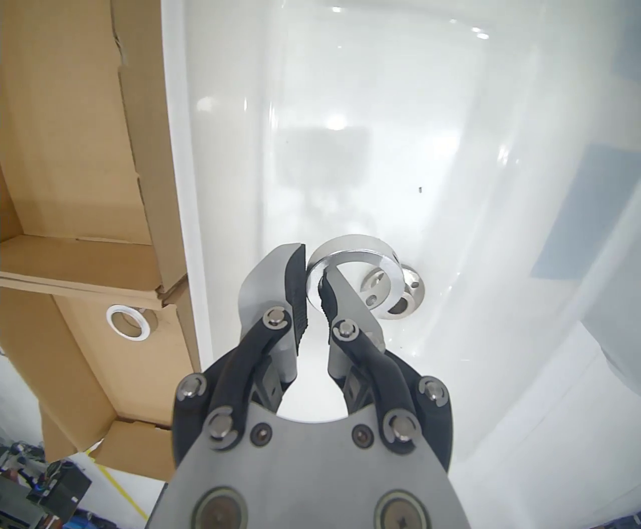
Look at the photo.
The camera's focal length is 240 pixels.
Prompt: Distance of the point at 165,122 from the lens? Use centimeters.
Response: 14.0cm

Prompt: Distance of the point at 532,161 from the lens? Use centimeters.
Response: 16.5cm

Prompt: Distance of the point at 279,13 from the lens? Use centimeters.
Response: 13.9cm

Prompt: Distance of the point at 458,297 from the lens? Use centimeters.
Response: 22.1cm

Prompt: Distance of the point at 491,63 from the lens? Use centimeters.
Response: 14.2cm

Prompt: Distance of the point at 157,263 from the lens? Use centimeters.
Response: 14.9cm

